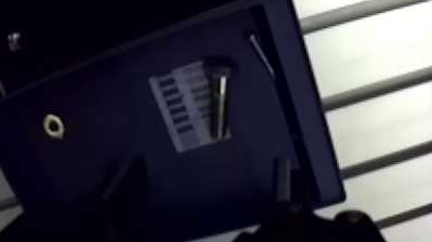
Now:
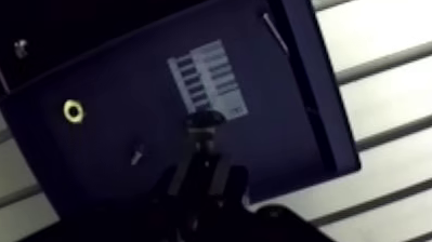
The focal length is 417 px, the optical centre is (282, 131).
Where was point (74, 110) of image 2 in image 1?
[54, 125]
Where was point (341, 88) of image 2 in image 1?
[327, 114]
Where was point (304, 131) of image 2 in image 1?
[288, 157]
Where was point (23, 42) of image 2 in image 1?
[16, 35]
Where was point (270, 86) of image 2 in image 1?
[254, 111]
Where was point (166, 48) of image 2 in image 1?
[147, 66]
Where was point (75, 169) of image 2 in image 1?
[54, 184]
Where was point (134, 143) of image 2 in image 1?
[114, 161]
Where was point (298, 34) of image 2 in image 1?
[284, 59]
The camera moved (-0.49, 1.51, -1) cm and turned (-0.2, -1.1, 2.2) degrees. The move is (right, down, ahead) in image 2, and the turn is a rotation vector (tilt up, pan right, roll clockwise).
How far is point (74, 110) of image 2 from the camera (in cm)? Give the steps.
In image 1: (54, 125)
Lens distortion: too large to triangulate
Estimated depth ≈ 25.6 cm
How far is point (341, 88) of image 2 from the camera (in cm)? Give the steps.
In image 1: (327, 114)
Lens distortion: small
Corrected for the turn = (327, 114) rotated by (0.2, 1.1, -2.2) degrees = (334, 111)
Disparity in y = 111 − 88 = 23 px
Pixels from centre = 111 − 131 = -20 px
Depth = (focal length × move down − pixels from centre × move ahead) / disparity = (417 × 1.51 − (-20) × (-1)) / 23 = (629.67 − 20) / 23 = 609.67 / 23 = 26.5 cm
